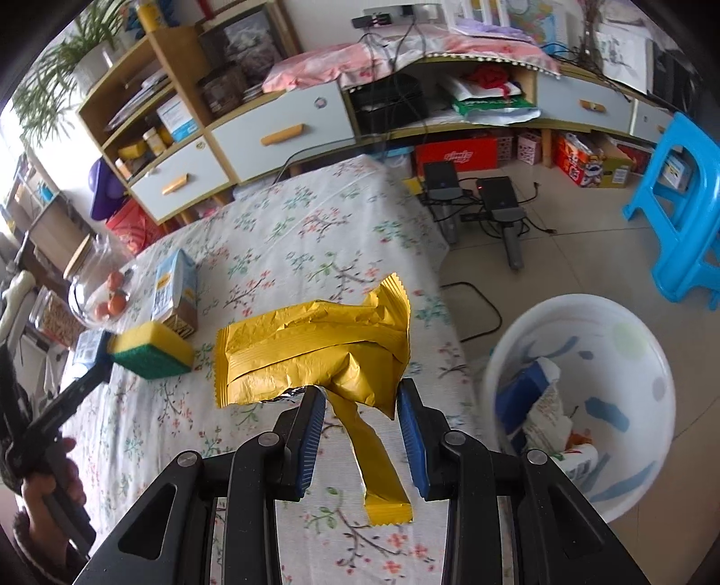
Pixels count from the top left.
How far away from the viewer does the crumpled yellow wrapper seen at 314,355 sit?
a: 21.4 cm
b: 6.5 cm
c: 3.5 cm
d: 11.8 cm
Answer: d
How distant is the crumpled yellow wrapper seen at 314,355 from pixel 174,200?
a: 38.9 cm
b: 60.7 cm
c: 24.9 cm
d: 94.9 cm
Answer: d
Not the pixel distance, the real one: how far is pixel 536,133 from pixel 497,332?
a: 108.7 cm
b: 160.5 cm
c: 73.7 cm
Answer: c
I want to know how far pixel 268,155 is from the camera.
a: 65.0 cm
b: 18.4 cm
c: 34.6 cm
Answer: a
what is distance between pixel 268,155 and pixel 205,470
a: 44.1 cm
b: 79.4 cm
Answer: b
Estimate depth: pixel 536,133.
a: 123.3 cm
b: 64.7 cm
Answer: b
